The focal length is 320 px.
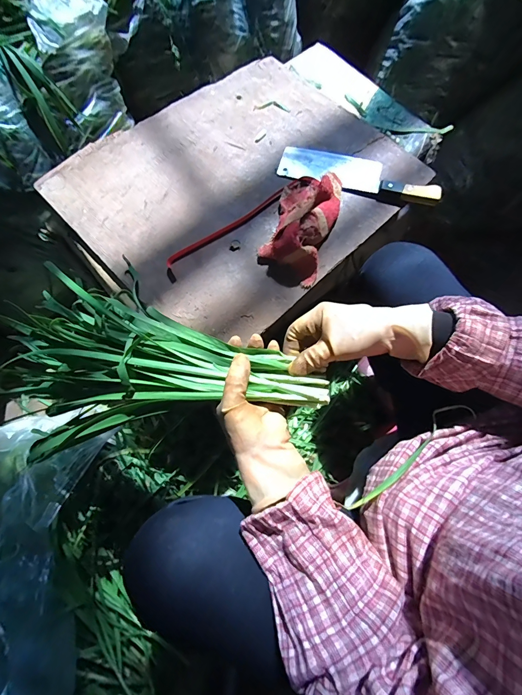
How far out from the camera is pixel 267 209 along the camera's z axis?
0.531 metres

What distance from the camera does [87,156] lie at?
22.55 inches

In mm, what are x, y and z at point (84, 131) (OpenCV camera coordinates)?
(-334, -410, 603)

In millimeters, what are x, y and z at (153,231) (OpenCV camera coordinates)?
(-175, -190, 522)

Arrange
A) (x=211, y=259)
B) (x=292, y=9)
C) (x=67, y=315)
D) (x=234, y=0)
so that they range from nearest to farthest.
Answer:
(x=67, y=315) → (x=211, y=259) → (x=234, y=0) → (x=292, y=9)

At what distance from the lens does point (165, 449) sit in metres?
0.672

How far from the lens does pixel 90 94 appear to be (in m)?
0.605

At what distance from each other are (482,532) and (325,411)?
17.80 inches

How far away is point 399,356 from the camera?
372 millimetres

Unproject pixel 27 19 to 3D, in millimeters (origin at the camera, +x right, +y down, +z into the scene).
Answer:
(-375, -528, 512)

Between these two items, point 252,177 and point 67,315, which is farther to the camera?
point 252,177

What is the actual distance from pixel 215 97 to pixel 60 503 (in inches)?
30.58

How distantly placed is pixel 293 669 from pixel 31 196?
77.2 centimetres

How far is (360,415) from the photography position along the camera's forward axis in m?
0.711

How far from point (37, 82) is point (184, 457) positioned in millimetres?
710

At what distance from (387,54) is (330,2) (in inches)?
10.04

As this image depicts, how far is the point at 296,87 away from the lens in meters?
0.612

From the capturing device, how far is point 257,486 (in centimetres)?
32.0

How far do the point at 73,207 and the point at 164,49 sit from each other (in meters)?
0.427

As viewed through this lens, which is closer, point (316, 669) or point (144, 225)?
point (316, 669)

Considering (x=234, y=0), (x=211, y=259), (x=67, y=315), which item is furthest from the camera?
(x=234, y=0)

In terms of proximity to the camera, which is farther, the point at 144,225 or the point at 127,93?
the point at 127,93

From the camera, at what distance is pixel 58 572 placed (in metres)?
0.524
